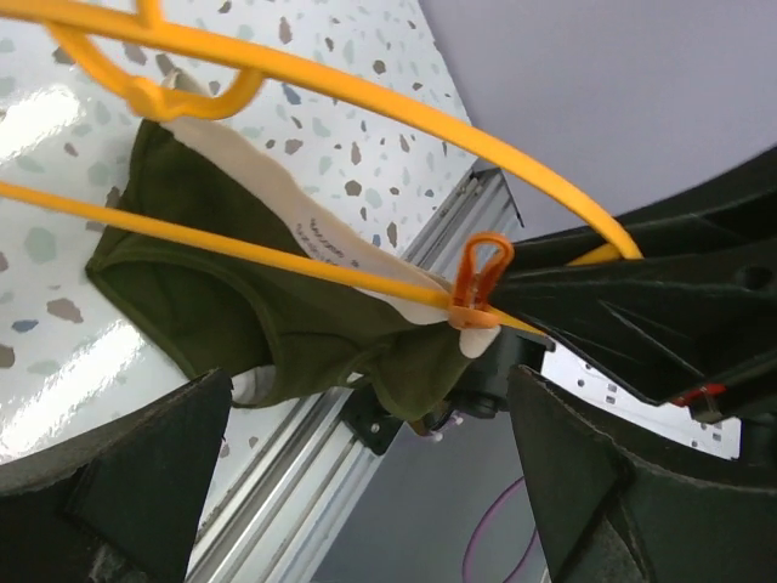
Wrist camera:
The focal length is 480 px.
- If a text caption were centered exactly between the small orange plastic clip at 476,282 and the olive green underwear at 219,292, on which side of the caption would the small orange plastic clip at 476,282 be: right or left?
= right
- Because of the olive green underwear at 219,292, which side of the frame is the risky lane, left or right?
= left
